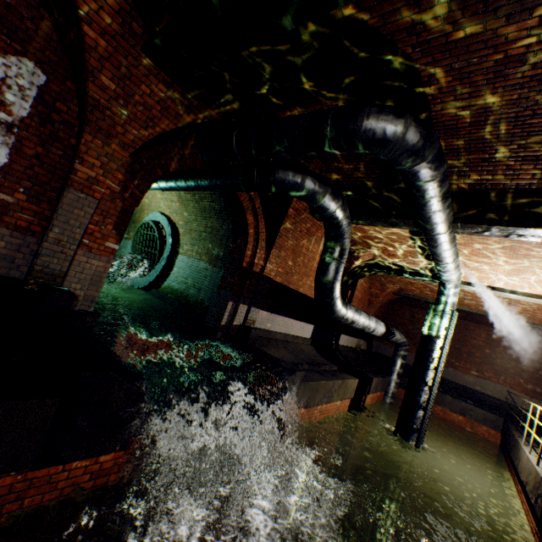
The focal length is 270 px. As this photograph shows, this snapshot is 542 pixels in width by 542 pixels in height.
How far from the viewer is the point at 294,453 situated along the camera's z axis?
7.23m

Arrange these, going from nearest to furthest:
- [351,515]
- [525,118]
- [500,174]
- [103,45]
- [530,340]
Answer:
1. [525,118]
2. [103,45]
3. [500,174]
4. [351,515]
5. [530,340]

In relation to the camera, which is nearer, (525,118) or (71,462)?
(71,462)

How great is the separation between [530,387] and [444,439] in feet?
18.0

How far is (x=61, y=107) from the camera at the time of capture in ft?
13.3

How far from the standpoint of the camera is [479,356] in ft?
52.7

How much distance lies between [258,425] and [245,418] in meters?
0.60

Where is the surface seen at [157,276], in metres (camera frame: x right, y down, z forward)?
(-4.52, 0.22, 10.84)

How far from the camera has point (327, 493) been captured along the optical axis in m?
9.82

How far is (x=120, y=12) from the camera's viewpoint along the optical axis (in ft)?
11.1

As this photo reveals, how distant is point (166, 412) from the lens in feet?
12.3

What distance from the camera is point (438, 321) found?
29.9ft

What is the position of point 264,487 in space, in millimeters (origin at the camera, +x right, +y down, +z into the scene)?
(-150, 5096, 6383)

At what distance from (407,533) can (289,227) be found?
12.7m

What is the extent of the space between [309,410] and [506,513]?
7239mm

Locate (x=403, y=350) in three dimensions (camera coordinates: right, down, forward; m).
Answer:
(6.66, 3.98, 13.61)

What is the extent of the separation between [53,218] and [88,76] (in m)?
2.09

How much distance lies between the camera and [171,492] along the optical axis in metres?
4.48

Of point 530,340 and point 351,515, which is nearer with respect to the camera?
point 351,515

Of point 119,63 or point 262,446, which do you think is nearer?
point 119,63

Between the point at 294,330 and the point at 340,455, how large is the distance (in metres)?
5.05

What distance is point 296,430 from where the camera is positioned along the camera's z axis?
7.08 meters

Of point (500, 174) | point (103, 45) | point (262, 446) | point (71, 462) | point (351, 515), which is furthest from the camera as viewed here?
point (351, 515)
